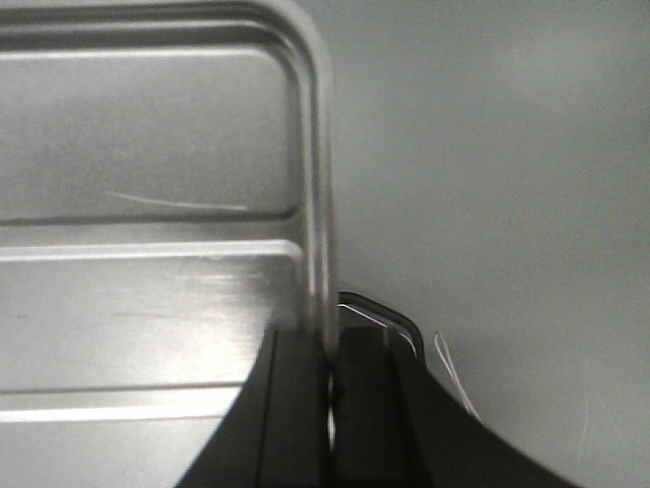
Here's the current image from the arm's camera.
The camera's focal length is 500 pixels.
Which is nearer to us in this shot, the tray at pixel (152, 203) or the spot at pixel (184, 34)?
spot at pixel (184, 34)
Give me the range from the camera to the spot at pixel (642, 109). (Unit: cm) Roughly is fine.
95
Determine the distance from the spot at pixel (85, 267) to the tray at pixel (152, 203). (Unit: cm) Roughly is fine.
3
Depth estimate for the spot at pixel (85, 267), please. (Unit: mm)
174
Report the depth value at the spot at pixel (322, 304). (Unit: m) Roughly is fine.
0.12
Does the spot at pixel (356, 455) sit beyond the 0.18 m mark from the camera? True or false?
false
